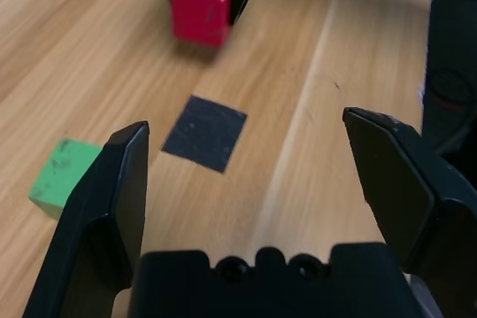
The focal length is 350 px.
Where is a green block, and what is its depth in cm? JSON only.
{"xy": [64, 177], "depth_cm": 20.1}
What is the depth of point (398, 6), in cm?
34.5
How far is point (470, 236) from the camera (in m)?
0.070
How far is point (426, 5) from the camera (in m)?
0.346
